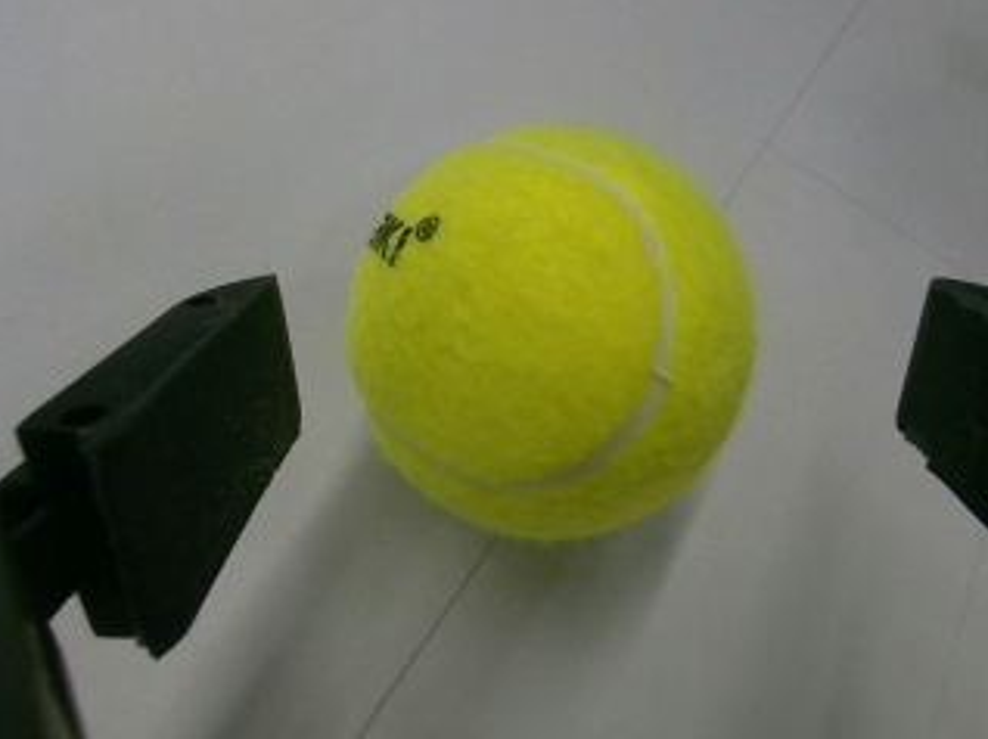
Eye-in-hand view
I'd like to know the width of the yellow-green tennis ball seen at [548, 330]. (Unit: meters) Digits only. 0.057
